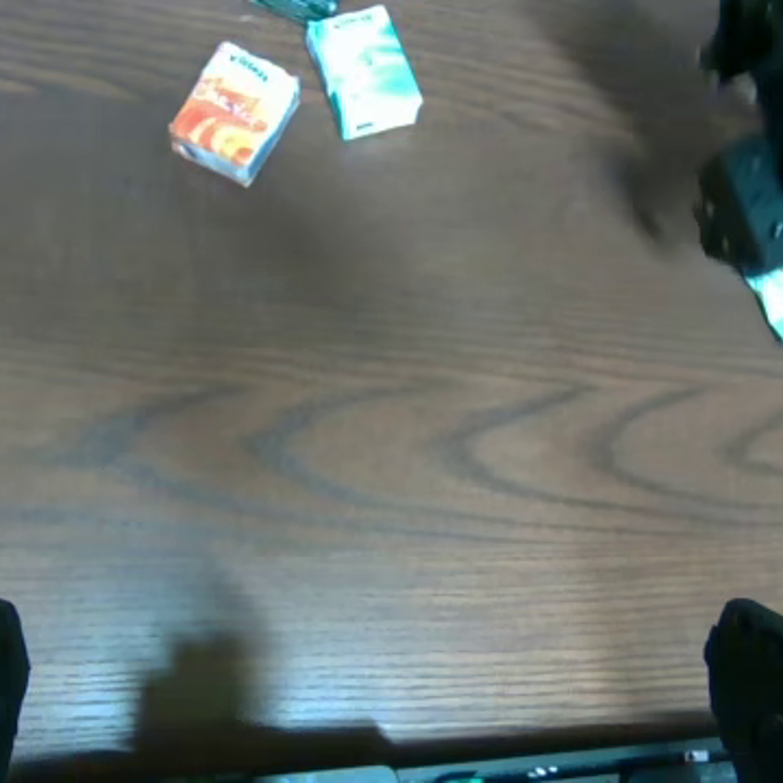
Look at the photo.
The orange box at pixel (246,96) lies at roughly 0.421 metres from the camera.
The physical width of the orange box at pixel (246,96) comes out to 0.055 metres.
